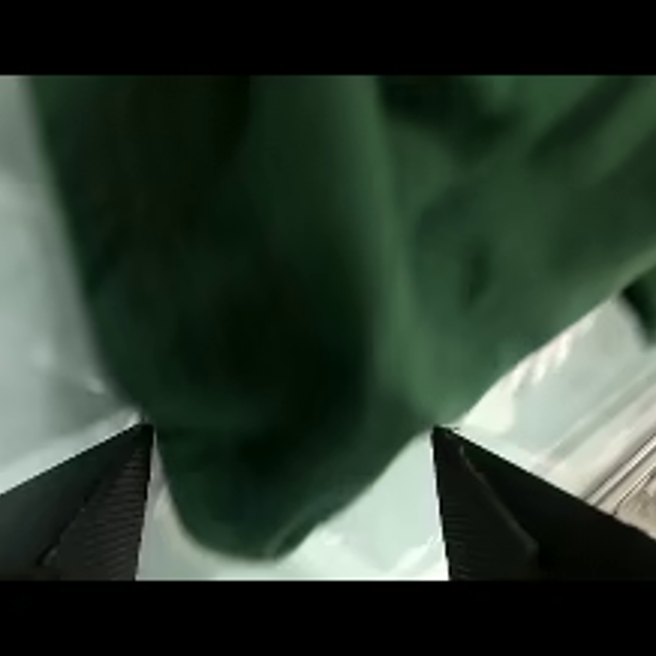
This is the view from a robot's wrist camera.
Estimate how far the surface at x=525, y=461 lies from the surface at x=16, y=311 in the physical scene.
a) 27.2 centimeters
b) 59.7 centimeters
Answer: a
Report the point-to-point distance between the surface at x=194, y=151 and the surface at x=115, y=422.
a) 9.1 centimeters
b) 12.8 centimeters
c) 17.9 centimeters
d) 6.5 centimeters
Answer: d
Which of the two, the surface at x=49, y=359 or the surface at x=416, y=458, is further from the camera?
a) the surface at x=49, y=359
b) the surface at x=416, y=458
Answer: b
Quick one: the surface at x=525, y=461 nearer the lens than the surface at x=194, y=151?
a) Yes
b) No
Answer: b
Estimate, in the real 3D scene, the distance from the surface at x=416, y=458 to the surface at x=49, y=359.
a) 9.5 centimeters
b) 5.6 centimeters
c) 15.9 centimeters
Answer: c
